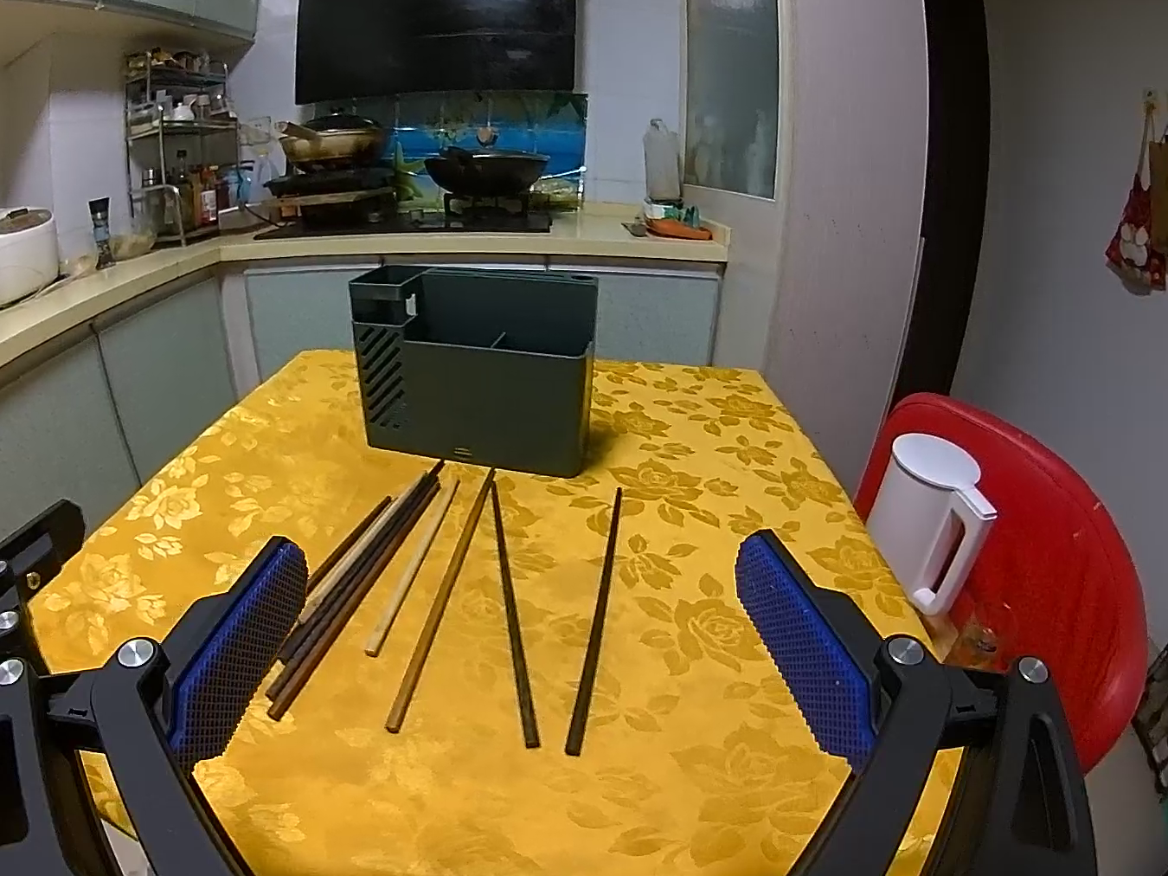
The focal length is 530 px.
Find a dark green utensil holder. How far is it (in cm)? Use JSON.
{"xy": [483, 380], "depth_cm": 44.4}
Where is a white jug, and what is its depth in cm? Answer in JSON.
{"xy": [928, 517], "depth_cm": 48.4}
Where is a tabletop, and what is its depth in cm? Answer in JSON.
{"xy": [741, 803], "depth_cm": 18.7}
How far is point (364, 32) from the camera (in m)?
1.260
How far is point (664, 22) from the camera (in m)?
1.322
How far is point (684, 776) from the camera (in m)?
0.208
